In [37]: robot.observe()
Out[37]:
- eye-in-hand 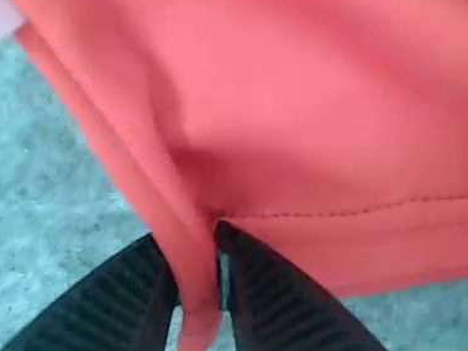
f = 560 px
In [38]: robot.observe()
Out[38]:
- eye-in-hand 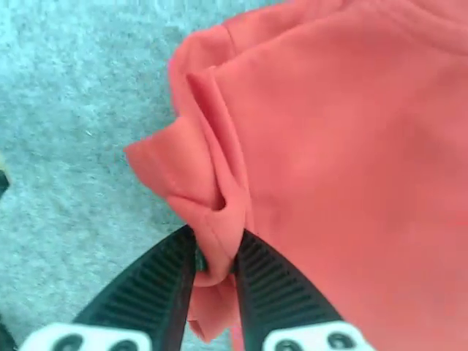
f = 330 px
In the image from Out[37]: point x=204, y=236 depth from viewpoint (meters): 0.118
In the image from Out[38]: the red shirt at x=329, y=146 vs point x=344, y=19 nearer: point x=344, y=19
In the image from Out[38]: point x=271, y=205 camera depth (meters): 0.154
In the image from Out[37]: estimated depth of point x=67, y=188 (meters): 0.118
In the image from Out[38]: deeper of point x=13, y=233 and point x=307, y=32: point x=13, y=233
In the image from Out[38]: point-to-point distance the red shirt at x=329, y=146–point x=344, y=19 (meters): 0.051
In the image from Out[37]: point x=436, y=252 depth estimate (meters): 0.119
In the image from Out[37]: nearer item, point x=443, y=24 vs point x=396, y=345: point x=443, y=24
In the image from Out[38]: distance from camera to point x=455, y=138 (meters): 0.145
